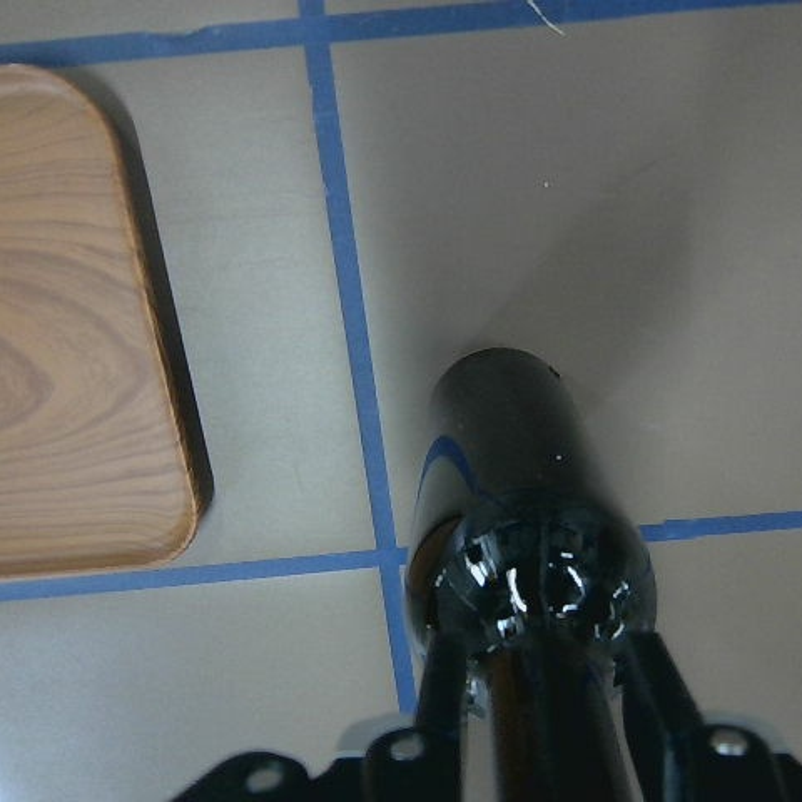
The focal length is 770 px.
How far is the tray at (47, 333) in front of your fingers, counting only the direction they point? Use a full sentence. Depth-wise, along the approach, the tray lies in front of the fingers by 7.4 in.
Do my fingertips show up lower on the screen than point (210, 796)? No.
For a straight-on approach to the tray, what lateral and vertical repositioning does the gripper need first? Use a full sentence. The end effector points straight at the tray after shifting 8.1 in to the left and 2.7 in up.
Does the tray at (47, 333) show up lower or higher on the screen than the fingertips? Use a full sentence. The tray at (47, 333) is higher in the 2D image.
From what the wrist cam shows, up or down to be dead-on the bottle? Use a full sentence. In the camera picture, the jaws need to travel toward the bottle by going up.
